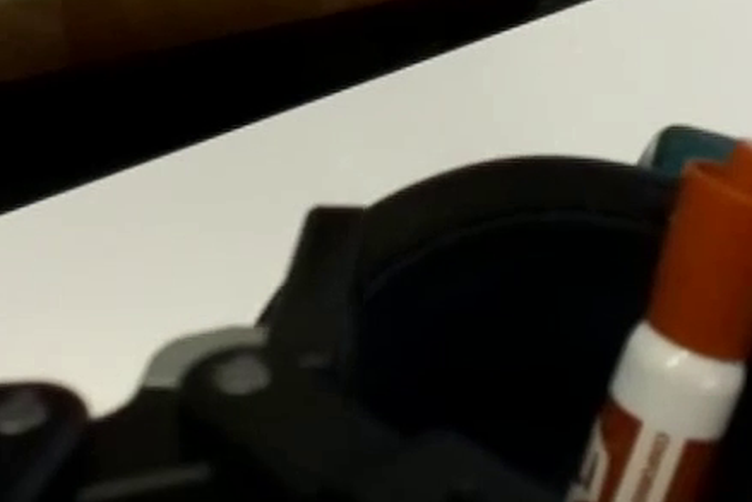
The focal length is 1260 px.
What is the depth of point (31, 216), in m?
0.262
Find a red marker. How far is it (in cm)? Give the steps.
Location: (739, 225)
Endpoints: (643, 324), (744, 366)
Span in the image = √((744 − 643)² + (366 − 324)²) = 109 px
Real span ≈ 1.5 cm
Distance from the camera = focal length × real span ÷ span in the image = 1260 × 1.5 ÷ 109 = 17.3 cm
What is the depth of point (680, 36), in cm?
32.3
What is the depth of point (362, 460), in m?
0.097
